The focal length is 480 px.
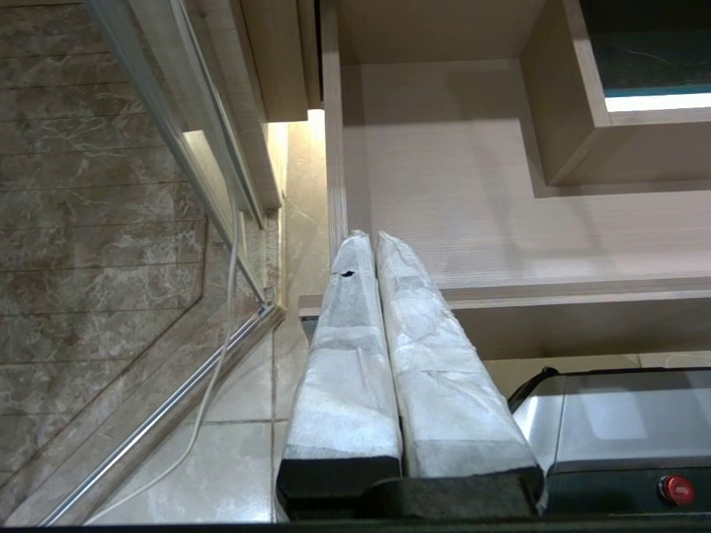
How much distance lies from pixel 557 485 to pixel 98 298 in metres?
0.70

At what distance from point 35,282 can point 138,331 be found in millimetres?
204

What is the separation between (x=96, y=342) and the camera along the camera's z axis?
0.72 metres

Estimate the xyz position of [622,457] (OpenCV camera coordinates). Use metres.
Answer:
(0.270, 0.195, 0.497)

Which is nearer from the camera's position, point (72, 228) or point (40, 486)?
point (40, 486)

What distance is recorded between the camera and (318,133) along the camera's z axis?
91.6cm

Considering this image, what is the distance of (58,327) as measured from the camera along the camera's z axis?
28.67 inches

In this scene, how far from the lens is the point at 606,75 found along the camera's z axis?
2.267 ft

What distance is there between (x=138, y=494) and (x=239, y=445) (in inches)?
6.26

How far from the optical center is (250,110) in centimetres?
57.3

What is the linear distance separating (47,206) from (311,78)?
54.9cm

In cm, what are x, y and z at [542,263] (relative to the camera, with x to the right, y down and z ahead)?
(21.0, -0.2, 55.8)

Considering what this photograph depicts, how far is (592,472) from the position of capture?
0.49 meters

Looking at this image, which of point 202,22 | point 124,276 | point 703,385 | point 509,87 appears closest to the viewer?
point 202,22

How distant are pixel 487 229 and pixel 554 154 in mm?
114

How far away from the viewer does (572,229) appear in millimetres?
573

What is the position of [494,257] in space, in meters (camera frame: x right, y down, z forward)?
(0.157, -0.009, 0.558)

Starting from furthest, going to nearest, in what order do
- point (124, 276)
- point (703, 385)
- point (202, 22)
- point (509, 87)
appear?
point (124, 276) > point (509, 87) > point (703, 385) > point (202, 22)

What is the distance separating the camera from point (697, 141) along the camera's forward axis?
51.5cm

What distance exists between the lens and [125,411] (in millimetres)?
686

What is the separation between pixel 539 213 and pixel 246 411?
0.50 meters

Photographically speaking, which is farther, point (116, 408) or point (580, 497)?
point (116, 408)
